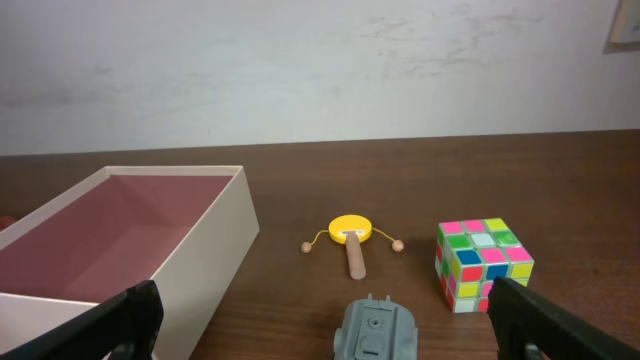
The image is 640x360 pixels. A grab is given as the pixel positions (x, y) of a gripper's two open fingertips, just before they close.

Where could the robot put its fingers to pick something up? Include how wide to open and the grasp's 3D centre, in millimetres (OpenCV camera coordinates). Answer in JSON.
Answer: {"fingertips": [[333, 250], [379, 226]], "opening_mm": 66, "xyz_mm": [46, 68, 371]}

